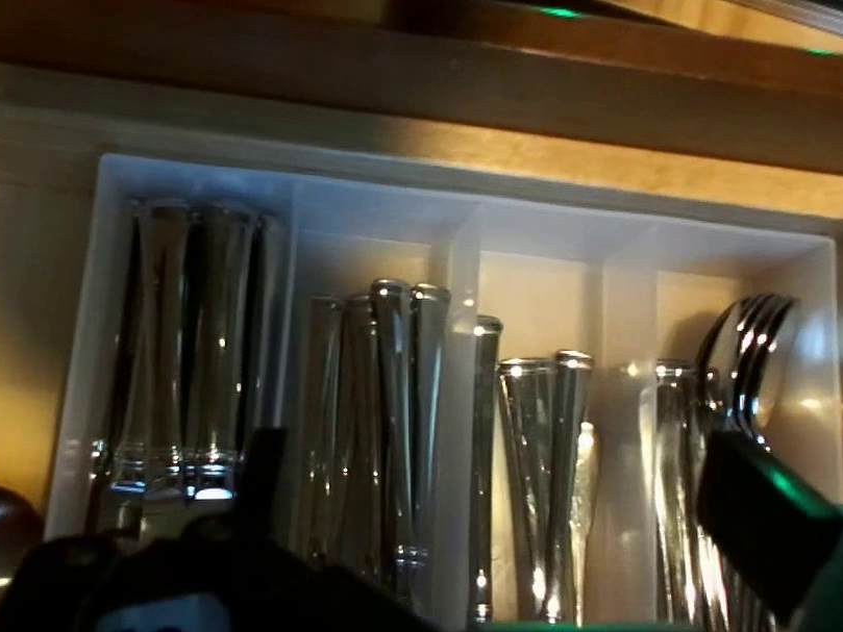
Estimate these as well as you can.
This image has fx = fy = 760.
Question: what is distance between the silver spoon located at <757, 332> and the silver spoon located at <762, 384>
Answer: About 21 millimeters apart.

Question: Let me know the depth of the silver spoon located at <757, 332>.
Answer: Roughly 300 millimeters from the viewpoint.

